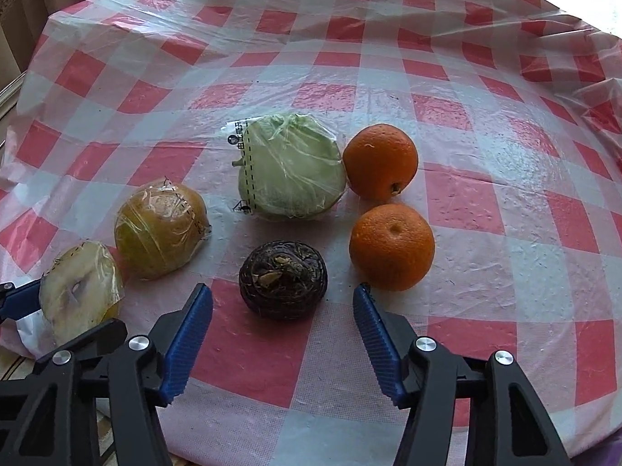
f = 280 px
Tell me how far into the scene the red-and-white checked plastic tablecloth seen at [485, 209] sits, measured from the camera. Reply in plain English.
It's roughly 15.0 centimetres from the lens.

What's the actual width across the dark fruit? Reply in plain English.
Close to 4.0 centimetres.

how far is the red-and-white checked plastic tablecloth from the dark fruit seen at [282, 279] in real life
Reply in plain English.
Best guess: 14.2 centimetres.

